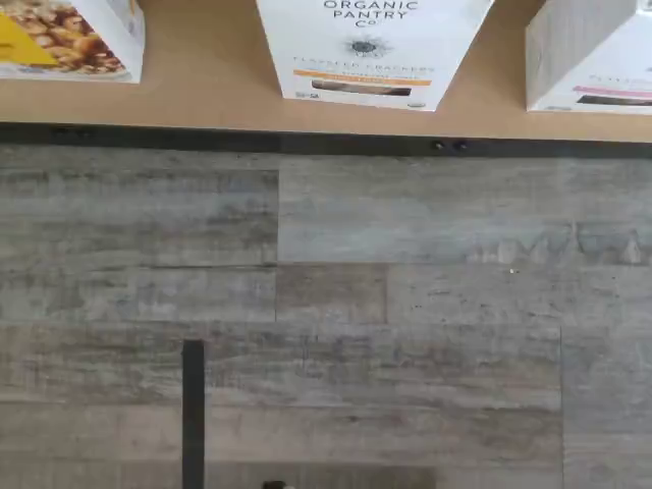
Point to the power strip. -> no power strip in this image
Going by depth from the camera, is the pink strip the nearer one relative to pixel (x=257, y=222)? -> yes
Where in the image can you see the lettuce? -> not in the image
